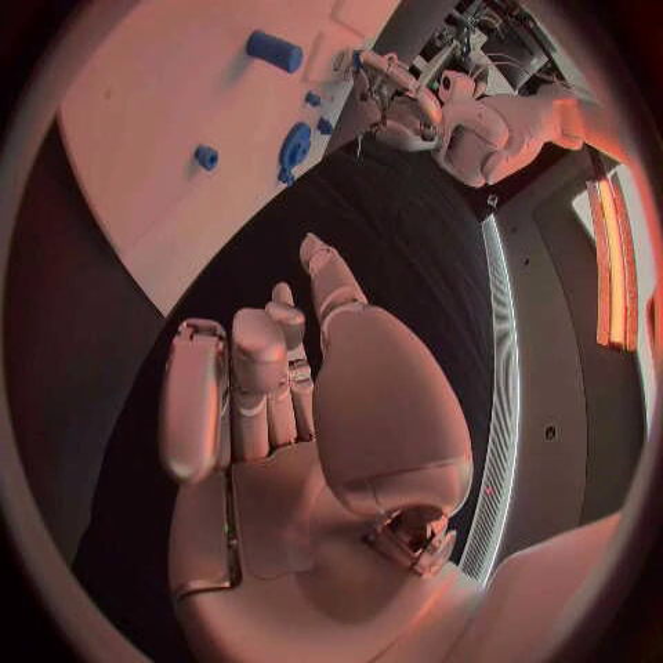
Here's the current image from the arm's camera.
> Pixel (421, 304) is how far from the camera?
Depth: 855 mm.
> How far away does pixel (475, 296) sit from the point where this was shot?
Maybe 1174 mm.
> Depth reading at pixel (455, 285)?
The camera is 1054 mm from pixel (455, 285).
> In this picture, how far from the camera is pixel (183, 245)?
I'd estimate 142 mm.
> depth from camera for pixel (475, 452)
Pixel (475, 452) sits about 786 mm away.
